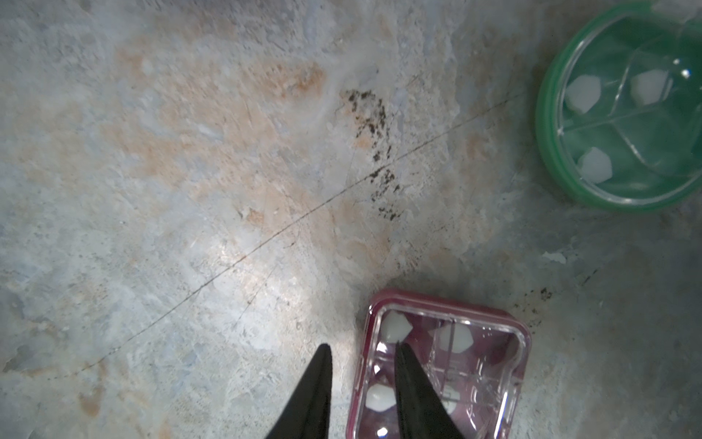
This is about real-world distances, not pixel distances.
1. Any idea how far pixel (229, 252) is from pixel (563, 395)? Roughly is fine.
Approximately 18 cm
2. Find the dark pink square pillbox and give the pixel.
(441, 364)
